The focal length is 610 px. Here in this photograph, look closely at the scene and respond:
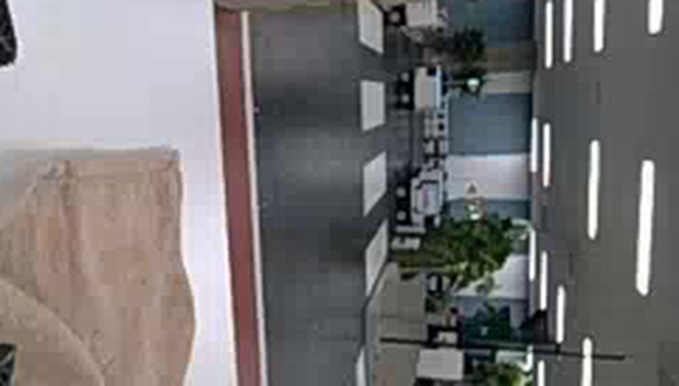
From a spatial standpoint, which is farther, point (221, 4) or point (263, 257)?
point (263, 257)

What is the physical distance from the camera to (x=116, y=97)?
1.316ft

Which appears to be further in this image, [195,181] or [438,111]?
[438,111]

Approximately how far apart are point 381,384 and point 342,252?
2610 millimetres

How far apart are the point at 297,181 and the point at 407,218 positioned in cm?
536.0

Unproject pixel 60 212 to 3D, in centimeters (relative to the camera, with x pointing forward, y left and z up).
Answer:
(32.8, 15.8, -1.1)

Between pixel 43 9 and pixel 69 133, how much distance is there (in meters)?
0.072

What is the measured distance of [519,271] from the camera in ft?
30.163

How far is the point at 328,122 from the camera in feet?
16.452

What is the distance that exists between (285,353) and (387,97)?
17.547 feet

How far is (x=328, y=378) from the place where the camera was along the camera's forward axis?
4.976 m

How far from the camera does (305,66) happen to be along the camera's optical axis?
433.2 cm

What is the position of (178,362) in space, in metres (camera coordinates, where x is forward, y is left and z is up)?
(0.452, 0.123, -0.129)

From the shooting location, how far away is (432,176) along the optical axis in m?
9.510

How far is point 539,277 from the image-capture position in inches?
358.49

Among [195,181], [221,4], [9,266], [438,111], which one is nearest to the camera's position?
[9,266]

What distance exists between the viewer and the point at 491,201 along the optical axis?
9513 millimetres

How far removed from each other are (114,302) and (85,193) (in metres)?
0.079

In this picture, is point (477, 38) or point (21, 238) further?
point (477, 38)

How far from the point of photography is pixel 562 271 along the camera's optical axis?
8937mm

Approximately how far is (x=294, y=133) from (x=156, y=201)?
11.913ft

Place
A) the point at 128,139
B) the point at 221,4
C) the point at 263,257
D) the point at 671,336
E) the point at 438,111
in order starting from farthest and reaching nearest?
1. the point at 438,111
2. the point at 671,336
3. the point at 263,257
4. the point at 221,4
5. the point at 128,139

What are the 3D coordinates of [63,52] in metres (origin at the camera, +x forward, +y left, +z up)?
(0.343, 0.163, 0.084)
